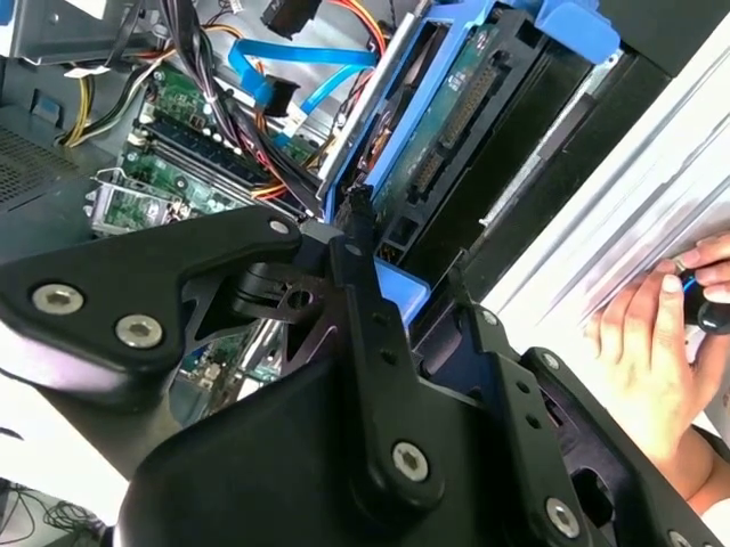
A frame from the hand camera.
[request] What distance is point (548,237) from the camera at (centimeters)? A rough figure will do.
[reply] 40 centimeters.
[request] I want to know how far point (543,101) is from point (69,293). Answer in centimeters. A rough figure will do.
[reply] 12 centimeters.
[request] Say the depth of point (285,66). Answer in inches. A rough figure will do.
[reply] 14 inches.
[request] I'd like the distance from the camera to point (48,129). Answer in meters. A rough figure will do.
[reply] 0.36 meters.
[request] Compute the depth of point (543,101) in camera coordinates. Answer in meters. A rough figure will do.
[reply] 0.12 meters.
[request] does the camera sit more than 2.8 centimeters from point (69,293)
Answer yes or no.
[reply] Yes.
